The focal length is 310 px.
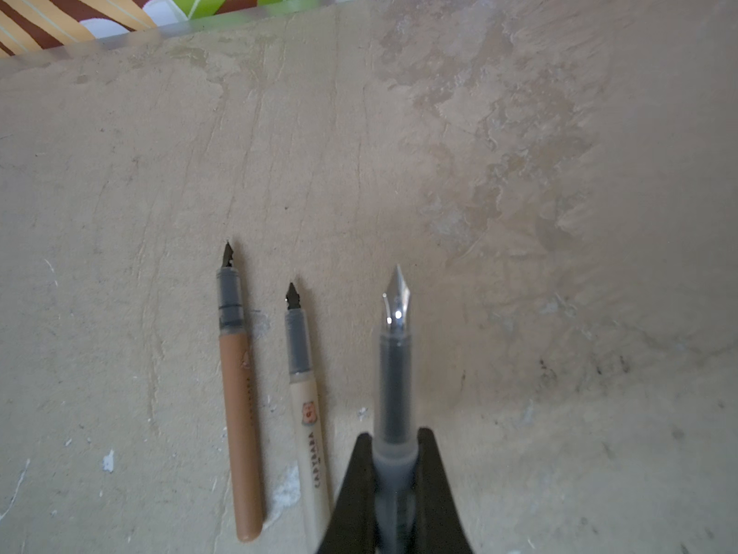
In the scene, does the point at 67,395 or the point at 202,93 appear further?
the point at 202,93

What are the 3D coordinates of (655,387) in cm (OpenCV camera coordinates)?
(12.8, 4.6, 13.2)

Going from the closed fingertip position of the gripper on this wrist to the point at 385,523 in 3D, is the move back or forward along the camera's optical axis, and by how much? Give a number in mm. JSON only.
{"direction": "back", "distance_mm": 20}

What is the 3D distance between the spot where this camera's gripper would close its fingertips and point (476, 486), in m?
0.07

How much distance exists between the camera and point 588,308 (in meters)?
0.14

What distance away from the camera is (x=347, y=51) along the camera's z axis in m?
0.19

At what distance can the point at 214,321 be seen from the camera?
0.528 feet

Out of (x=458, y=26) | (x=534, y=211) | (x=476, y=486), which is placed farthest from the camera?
(x=458, y=26)

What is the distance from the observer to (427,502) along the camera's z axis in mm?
68

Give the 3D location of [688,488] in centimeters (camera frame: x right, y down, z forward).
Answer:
(13.4, 8.3, 12.3)

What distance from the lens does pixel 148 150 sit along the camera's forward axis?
187mm

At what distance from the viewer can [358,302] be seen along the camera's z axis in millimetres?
155

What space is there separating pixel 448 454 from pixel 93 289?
0.637ft

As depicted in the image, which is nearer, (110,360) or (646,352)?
(646,352)

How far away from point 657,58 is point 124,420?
331mm

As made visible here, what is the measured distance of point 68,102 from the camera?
0.20 m

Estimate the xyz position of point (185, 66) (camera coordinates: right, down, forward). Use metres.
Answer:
(-0.112, -0.122, 0.198)

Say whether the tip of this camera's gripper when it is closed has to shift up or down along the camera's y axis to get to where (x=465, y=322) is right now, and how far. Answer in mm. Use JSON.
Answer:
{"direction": "up", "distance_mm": 29}

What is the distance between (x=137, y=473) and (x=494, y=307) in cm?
18.1

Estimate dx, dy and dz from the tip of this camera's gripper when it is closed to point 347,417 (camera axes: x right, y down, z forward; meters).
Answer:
(-0.014, 0.010, 0.050)

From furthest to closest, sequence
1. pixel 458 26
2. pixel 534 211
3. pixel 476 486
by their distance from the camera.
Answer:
1. pixel 458 26
2. pixel 534 211
3. pixel 476 486

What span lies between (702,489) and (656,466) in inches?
0.75

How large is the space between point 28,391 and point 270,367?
0.399 ft

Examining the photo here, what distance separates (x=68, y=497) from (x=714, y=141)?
0.36 metres

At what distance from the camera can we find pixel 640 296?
141 mm

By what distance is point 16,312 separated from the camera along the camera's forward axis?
0.17 metres

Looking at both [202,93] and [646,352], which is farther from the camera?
[202,93]
